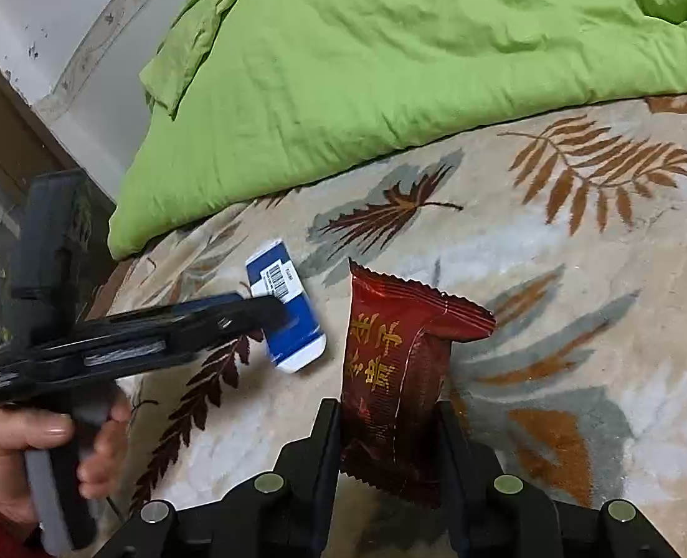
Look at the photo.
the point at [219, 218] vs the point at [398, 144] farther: the point at [219, 218]
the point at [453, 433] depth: 9.5 cm
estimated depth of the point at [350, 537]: 14.0 cm
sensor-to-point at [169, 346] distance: 15.0 cm
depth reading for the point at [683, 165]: 15.8 cm
